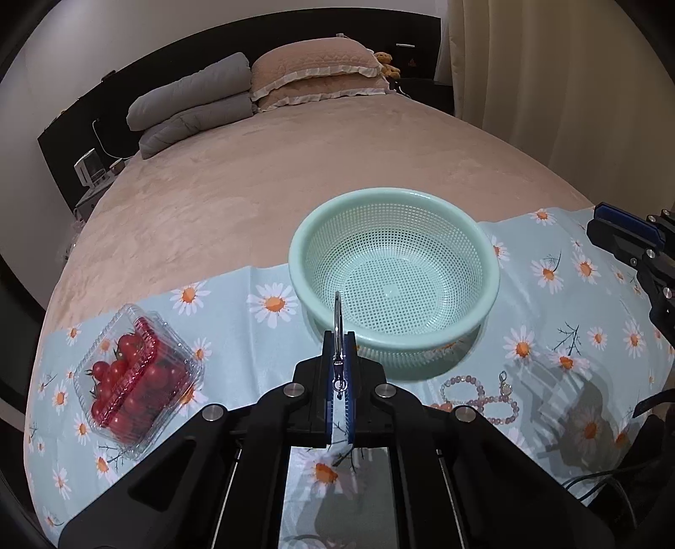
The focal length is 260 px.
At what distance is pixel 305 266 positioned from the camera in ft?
0.818

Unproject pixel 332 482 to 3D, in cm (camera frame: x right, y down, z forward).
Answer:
(-0.3, 17.9, 17.2)

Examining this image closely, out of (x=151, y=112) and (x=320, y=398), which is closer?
(x=320, y=398)

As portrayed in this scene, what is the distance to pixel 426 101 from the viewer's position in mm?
1302

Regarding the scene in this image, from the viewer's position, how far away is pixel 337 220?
305 millimetres

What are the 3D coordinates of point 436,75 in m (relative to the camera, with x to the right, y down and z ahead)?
(0.711, -1.417, 1.348)

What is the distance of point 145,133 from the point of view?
86.5cm

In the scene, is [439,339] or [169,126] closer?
[439,339]

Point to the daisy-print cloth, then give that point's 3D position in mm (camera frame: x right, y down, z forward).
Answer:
(236, 296), at (-121, 26, 299)

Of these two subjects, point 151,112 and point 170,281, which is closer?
point 170,281

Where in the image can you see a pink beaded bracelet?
(481, 401)

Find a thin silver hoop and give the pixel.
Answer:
(338, 325)

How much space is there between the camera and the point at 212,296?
30.5 cm

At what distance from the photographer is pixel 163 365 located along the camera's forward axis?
0.215m

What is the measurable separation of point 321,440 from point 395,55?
1.938 metres

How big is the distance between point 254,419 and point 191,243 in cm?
40.9

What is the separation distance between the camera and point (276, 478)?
0.042 m

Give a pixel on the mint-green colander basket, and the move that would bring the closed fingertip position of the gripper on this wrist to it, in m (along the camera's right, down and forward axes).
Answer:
[395, 270], offset (0.073, -0.040, 0.189)

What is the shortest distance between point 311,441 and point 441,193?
1.498ft

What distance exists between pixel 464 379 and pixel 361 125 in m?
0.739

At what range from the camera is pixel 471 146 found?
1.923ft
